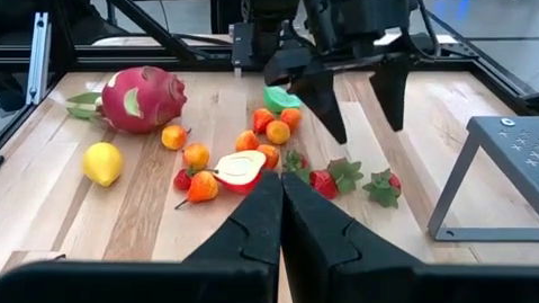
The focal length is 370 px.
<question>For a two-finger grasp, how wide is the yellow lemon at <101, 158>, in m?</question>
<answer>0.043 meters</answer>
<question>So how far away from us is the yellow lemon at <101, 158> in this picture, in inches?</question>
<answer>15.9 inches</answer>
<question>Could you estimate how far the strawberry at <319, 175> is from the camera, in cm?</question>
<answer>39.7 centimeters</answer>
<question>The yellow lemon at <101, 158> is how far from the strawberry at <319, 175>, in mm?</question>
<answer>239 millimeters</answer>
